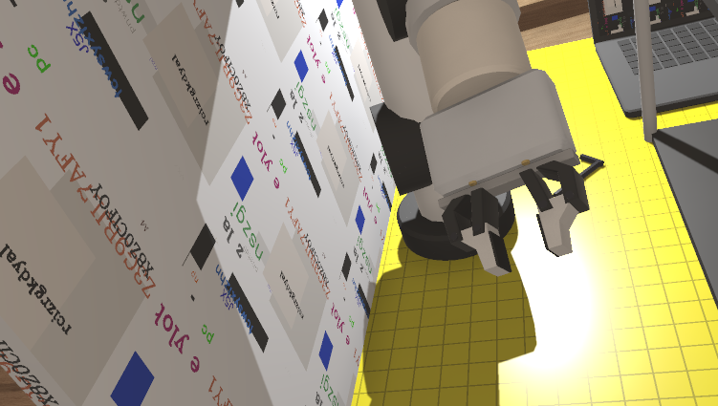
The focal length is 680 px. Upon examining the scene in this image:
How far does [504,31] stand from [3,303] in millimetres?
309

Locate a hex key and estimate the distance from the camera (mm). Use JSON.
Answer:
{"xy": [587, 171], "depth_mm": 765}

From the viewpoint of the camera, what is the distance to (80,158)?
320 mm

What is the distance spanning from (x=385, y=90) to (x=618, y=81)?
0.397m

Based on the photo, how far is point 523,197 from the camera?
772 millimetres

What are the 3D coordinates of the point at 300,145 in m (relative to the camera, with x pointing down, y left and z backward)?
(-0.049, 0.050, -0.583)

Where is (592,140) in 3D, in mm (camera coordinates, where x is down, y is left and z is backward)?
(-76, -285, -821)

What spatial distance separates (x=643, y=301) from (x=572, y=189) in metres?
0.281

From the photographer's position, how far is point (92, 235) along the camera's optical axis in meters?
0.320

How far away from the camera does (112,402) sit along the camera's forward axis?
0.315 m

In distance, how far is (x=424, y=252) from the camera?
28.60 inches

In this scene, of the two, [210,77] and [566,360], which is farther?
[566,360]

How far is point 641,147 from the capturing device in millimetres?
780

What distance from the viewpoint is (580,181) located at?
15.10 inches

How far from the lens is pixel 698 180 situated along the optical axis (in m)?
0.688

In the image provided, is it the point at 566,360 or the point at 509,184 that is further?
the point at 566,360

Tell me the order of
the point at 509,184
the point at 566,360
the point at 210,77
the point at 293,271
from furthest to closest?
the point at 566,360 > the point at 293,271 > the point at 210,77 > the point at 509,184

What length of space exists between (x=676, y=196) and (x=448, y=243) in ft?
0.766
